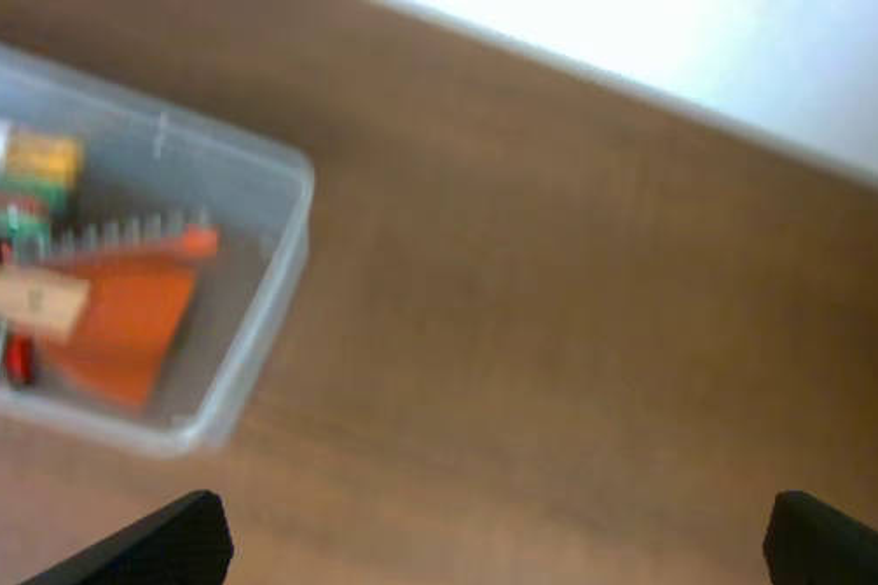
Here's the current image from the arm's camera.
I'm teleoperating. How do I nudge the gripper in its own frame to get to the container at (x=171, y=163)? Use centimeters. -> left 22.4; up 0.3; forward 32.6
